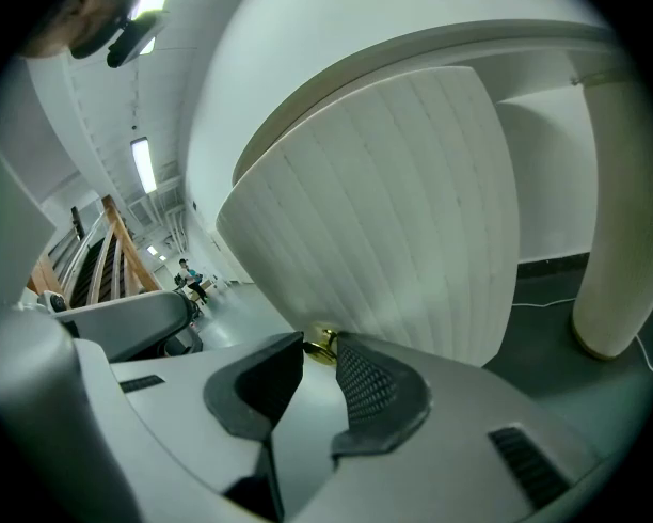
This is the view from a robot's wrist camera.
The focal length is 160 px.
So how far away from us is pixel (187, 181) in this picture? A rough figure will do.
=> ~7 feet
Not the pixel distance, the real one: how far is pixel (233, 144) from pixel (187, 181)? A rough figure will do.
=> ~6 feet
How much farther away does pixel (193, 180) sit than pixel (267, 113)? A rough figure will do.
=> ~4 feet
